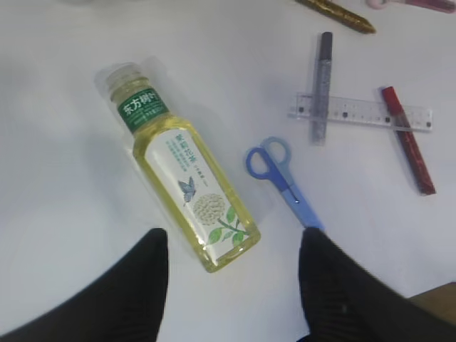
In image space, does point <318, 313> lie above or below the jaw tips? below
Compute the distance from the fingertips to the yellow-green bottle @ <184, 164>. 186 mm
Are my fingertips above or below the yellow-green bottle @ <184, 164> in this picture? below
